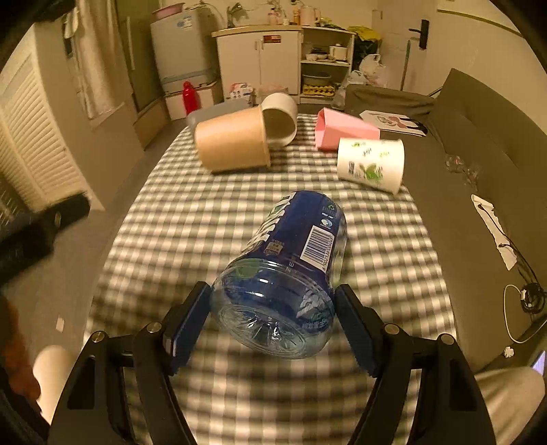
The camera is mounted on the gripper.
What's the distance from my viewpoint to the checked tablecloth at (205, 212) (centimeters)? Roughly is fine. 24 centimetres
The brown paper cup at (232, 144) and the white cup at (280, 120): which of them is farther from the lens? the white cup
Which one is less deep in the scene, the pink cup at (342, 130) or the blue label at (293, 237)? the blue label
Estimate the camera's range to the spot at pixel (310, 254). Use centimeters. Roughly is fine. 11 centimetres
